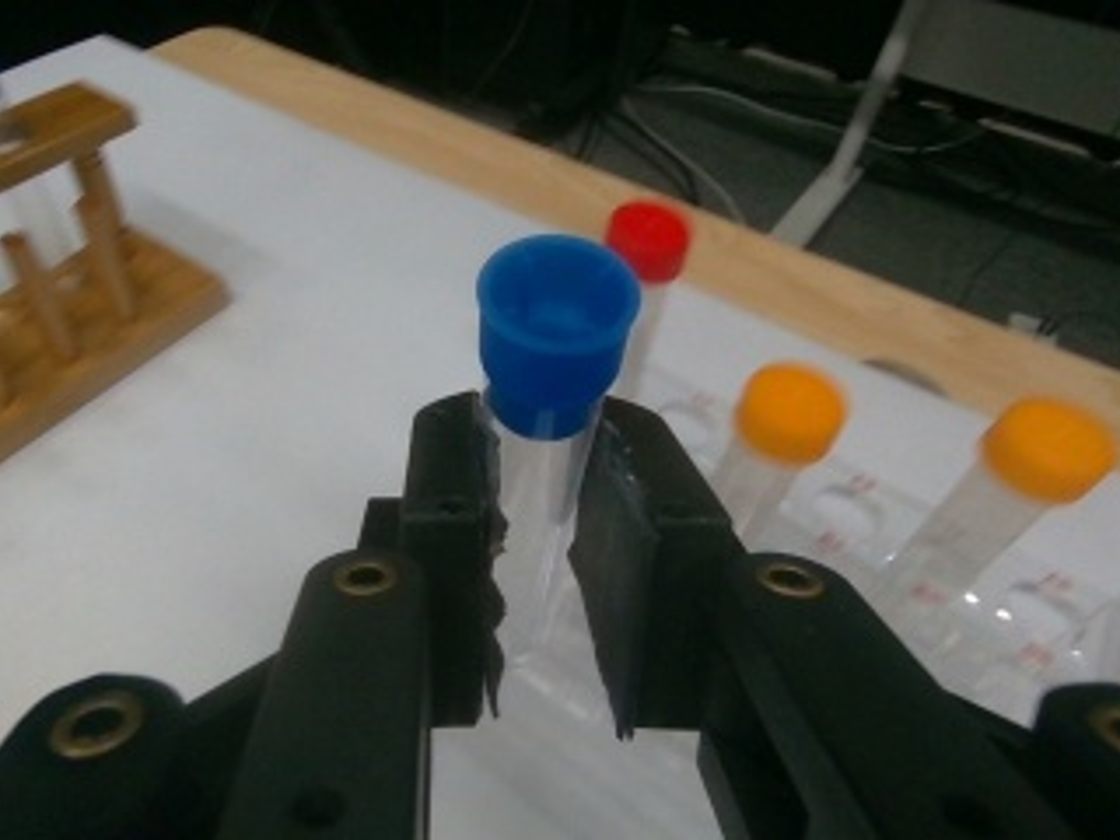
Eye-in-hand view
Length of the blue cap at x=558, y=288?
a: 0.7 inches
b: 1.6 inches
a
Judging by the image, how wide do you think the blue cap at x=558, y=288 is?
0.5 inches
